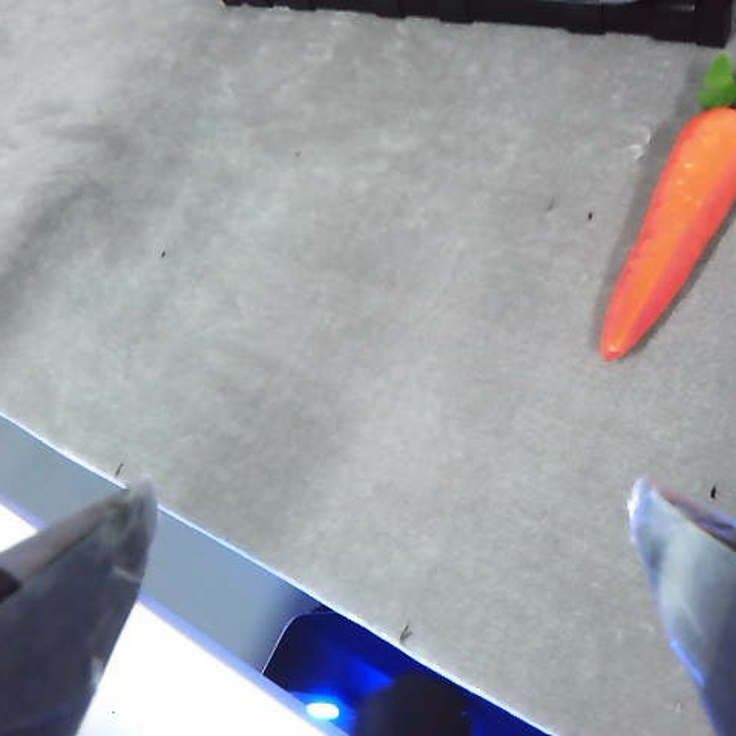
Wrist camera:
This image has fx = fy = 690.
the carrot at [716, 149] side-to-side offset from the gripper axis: 15.4 cm right.
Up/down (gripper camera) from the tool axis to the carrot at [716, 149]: Up.
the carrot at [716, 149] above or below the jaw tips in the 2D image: Above.
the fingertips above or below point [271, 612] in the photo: Above.
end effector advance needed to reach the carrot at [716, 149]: 23.7 cm.
